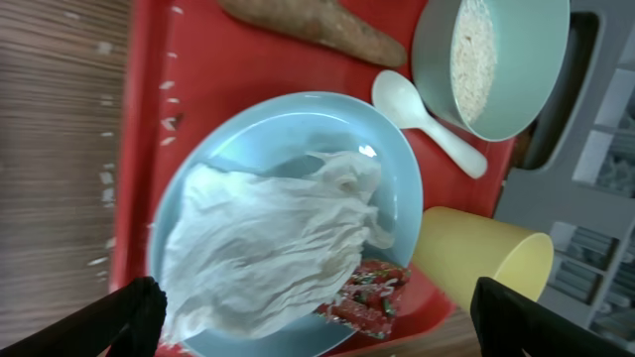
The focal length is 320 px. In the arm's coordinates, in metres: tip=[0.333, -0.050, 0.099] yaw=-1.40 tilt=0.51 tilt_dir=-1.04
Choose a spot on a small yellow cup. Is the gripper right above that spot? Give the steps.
Small yellow cup: pixel (472, 247)
Where the gripper would land: (236, 198)
Gap right in the image: about 0.151 m
Gap up in the image: about -0.046 m
Image right, in the arm's axes = (cos(yaw), sin(yaw)) = (cos(-1.40), sin(-1.40)) = (0.170, -0.985)
Image up, in the arm's axes = (-sin(yaw), cos(yaw)) = (0.985, 0.170)
Move = gap right * image right + gap up * image up = 0.151 * (0.170, -0.985) + (-0.046) * (0.985, 0.170) = (-0.020, -0.157) m
Goal = tip + move = (0.333, -0.050) + (-0.020, -0.157) = (0.313, -0.207) m
Length of the move = sqrt((-0.020)^2 + (-0.157)^2) = 0.158 m
Lined up (within 0.02 m)? 0.158 >= 0.02, so no
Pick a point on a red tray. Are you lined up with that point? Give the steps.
Red tray: pixel (239, 64)
Where the gripper would land: (236, 198)
Gap right in the image: about 0.010 m
Gap up in the image: about 0.070 m
Image right, in the arm's axes = (cos(yaw), sin(yaw)) = (cos(-1.40), sin(-1.40)) = (0.170, -0.985)
Image up, in the arm's axes = (-sin(yaw), cos(yaw)) = (0.985, 0.170)
Move = gap right * image right + gap up * image up = 0.010 * (0.170, -0.985) + 0.070 * (0.985, 0.170) = (0.071, 0.002) m
Goal = tip + move = (0.333, -0.050) + (0.071, 0.002) = (0.404, -0.048) m
Length of the move = sqrt(0.071^2 + 0.002^2) = 0.071 m
Lined up (within 0.02 m)? 0.071 >= 0.02, so no
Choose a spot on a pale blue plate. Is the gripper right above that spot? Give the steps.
Pale blue plate: pixel (322, 122)
Where the gripper would land: (236, 198)
Gap right in the image: about 0.056 m
Gap up in the image: about 0.038 m
Image right, in the arm's axes = (cos(yaw), sin(yaw)) = (cos(-1.40), sin(-1.40)) = (0.170, -0.985)
Image up, in the arm's axes = (-sin(yaw), cos(yaw)) = (0.985, 0.170)
Move = gap right * image right + gap up * image up = 0.056 * (0.170, -0.985) + 0.038 * (0.985, 0.170) = (0.047, -0.049) m
Goal = tip + move = (0.333, -0.050) + (0.047, -0.049) = (0.380, -0.099) m
Length of the move = sqrt(0.047^2 + (-0.049)^2) = 0.068 m
Lined up (within 0.02 m)? 0.068 >= 0.02, so no
